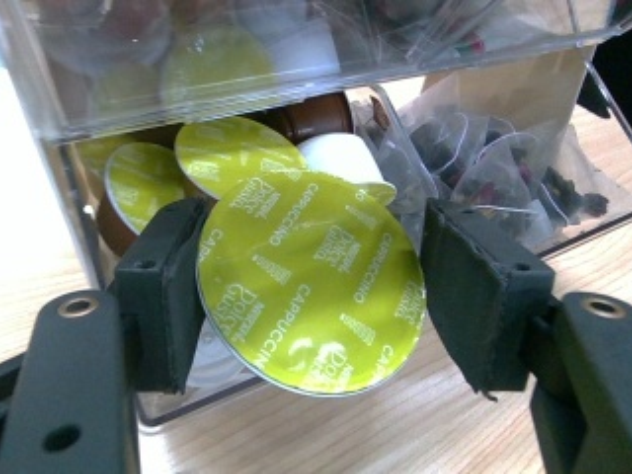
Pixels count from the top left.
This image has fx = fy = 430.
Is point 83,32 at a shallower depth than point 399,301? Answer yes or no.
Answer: No
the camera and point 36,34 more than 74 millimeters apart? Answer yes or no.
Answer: Yes
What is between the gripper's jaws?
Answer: a cappuccino capsule
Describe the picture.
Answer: A robot gripper holds a green-lidded cappuccino capsule in front of a clear container with more capsules and mesh bags in it.
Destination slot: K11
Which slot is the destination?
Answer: K11
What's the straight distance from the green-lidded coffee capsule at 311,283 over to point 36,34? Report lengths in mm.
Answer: About 100 millimeters, straight-line.
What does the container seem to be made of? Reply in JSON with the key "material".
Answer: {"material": "clear plastic"}
